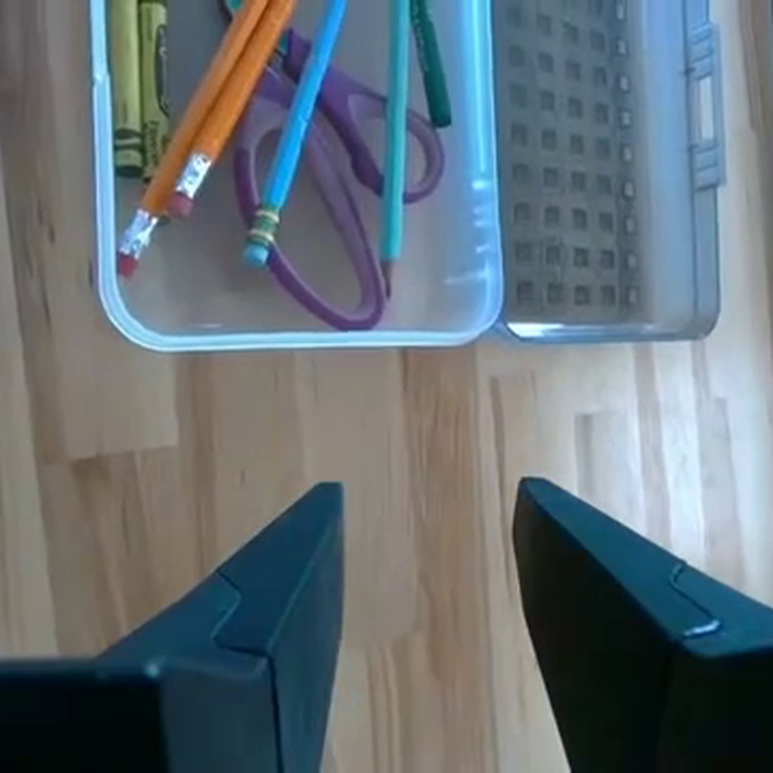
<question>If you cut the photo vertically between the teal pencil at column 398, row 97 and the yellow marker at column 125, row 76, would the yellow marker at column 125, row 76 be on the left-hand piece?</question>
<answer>yes</answer>
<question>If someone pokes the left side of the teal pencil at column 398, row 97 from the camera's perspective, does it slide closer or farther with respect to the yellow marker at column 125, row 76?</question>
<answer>farther</answer>
